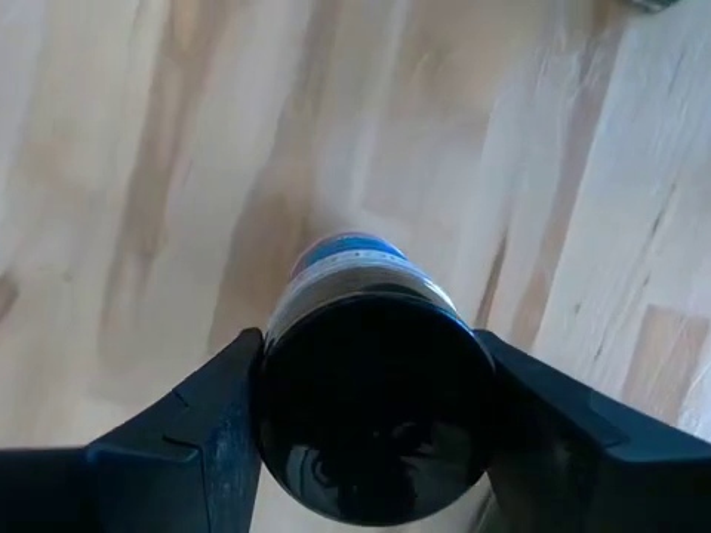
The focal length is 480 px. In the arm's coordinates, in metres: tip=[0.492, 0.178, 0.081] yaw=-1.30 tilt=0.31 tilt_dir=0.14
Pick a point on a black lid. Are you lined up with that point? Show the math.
Black lid: at (371, 384)
Spot straight below the gripper: (369, 351)
Error right in the picture ≈ -0.004 m
Error up in the picture ≈ 0.000 m
Picture right, in the arm's axes = (cos(yaw), sin(yaw)) = (cos(-1.30), sin(-1.30)) = (0.267, -0.964)
Picture up, in the arm's axes = (-sin(yaw), cos(yaw)) = (0.964, 0.267)
Move = error right × picture right + error up × picture up = -0.004 × (0.267, -0.964) + 0.000 × (0.964, 0.267) = (-0.001, 0.004) m
Target = tip + move = (0.492, 0.178) + (-0.001, 0.004) = (0.491, 0.182) m
Length of the move = √((-0.001)² + 0.004²) = 0.004 m
Lined up (within 0.02 m)? 0.004 < 0.02, so yes
